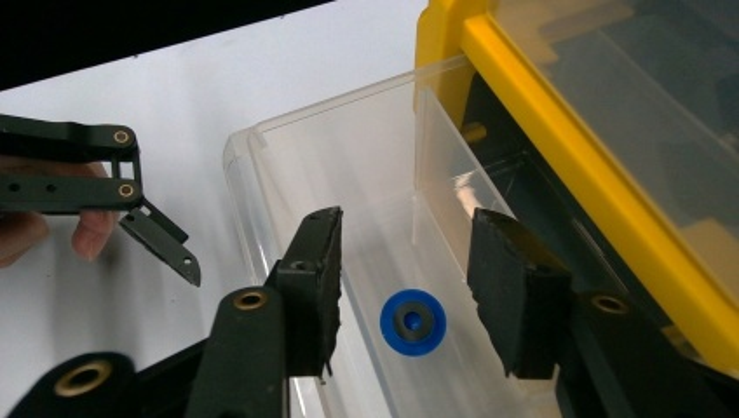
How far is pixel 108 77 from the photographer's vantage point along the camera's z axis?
0.302m

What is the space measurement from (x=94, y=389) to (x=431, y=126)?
143 millimetres

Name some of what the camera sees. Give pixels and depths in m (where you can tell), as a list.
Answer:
- blue washer (413, 323): 0.171 m
- clear divider wall (445, 183)

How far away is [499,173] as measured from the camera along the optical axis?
0.228m

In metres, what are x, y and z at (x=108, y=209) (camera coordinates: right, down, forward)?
(-0.103, 0.000, 0.149)

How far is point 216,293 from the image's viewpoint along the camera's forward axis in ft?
0.696

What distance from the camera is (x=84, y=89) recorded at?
11.65 inches

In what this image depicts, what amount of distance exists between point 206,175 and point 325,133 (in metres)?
0.133

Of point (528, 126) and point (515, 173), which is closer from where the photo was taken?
point (528, 126)

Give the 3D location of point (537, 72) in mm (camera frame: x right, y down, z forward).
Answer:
(55, -45, 123)

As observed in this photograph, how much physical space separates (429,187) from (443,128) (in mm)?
58

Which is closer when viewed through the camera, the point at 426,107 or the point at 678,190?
the point at 678,190

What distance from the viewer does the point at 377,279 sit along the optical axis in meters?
0.214

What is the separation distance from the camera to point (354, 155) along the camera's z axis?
17.6 cm

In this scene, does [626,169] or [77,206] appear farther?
[77,206]

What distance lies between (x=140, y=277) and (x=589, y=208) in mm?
229

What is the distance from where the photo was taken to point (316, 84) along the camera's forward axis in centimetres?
29.1

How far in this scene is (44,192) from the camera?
0.447 ft
